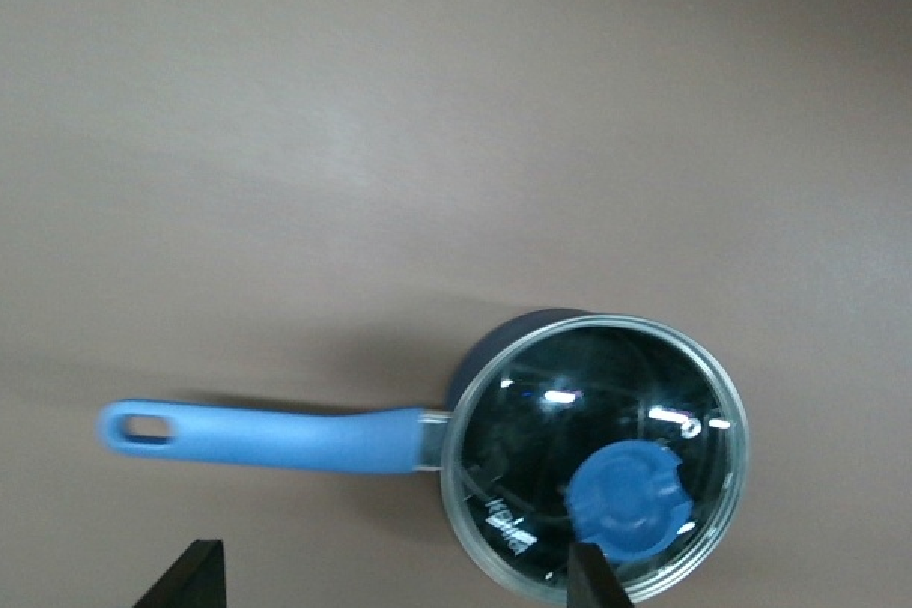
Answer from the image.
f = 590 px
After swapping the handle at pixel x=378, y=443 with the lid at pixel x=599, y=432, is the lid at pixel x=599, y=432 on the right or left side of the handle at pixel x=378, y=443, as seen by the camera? Left
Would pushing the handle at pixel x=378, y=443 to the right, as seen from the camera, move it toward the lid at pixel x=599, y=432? Yes
